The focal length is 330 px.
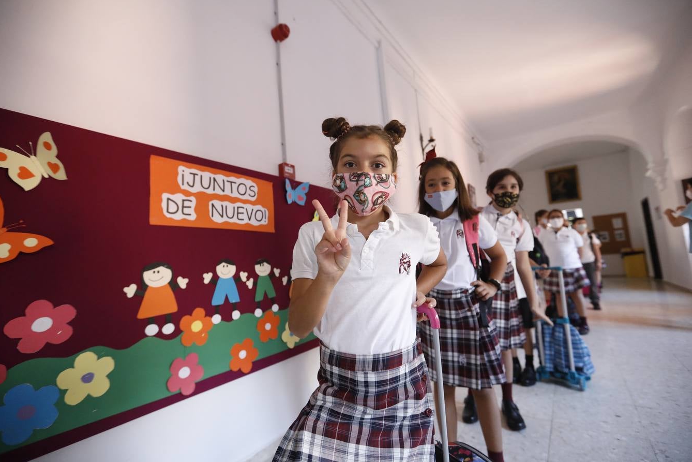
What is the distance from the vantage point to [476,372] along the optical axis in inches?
58.6

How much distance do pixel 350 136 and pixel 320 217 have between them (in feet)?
1.25

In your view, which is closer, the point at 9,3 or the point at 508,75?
the point at 9,3

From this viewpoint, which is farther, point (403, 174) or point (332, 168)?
point (403, 174)

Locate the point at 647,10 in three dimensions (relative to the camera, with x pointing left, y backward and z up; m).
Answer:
(-3.40, -3.66, 2.48)

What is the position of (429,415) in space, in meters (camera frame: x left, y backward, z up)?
(-0.25, -0.97, -0.55)

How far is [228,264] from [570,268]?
4239 mm

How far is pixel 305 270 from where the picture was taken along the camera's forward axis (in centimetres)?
94

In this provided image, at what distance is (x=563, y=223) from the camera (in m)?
4.42

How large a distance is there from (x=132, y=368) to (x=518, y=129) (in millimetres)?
7775

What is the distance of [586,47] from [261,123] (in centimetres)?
471

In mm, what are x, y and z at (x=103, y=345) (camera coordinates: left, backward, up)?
(774, -1039, -364)

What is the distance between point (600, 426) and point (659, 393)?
27.9 inches

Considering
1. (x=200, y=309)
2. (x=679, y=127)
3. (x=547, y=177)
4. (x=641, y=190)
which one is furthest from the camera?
(x=547, y=177)

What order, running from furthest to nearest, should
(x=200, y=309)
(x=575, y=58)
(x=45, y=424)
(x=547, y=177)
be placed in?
(x=547, y=177)
(x=575, y=58)
(x=200, y=309)
(x=45, y=424)

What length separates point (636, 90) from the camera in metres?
5.77

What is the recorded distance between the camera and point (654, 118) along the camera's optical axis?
6119 millimetres

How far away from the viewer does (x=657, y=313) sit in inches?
179

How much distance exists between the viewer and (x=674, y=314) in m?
4.44

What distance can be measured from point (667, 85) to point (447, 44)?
445 cm

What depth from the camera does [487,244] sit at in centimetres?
165

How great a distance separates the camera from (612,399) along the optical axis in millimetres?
2272

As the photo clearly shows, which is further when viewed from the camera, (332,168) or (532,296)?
(532,296)
